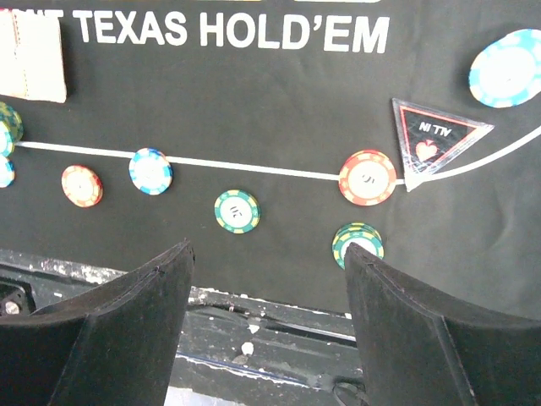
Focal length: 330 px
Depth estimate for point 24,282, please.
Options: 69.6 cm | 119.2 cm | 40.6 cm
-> 40.6 cm
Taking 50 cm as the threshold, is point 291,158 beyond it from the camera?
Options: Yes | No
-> No
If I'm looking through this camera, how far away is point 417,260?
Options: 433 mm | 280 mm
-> 280 mm
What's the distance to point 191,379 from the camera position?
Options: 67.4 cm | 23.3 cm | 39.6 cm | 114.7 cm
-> 39.6 cm
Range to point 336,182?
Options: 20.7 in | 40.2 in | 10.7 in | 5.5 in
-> 10.7 in
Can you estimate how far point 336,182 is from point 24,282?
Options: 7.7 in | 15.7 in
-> 15.7 in
